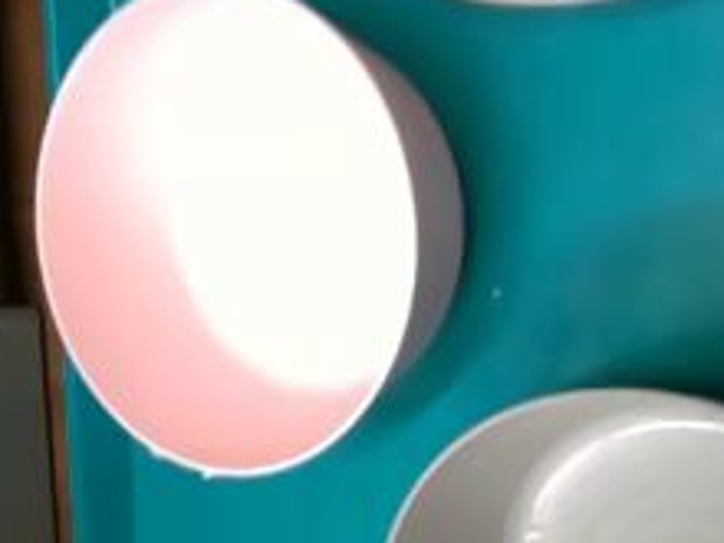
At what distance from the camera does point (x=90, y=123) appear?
About 28.7 centimetres

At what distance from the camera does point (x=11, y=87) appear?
About 36.3 centimetres

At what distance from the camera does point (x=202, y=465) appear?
About 26.6 centimetres

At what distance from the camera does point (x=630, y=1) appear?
About 24.7 centimetres

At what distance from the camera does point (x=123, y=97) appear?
About 28.6 centimetres

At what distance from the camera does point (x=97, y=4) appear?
About 32.9 centimetres

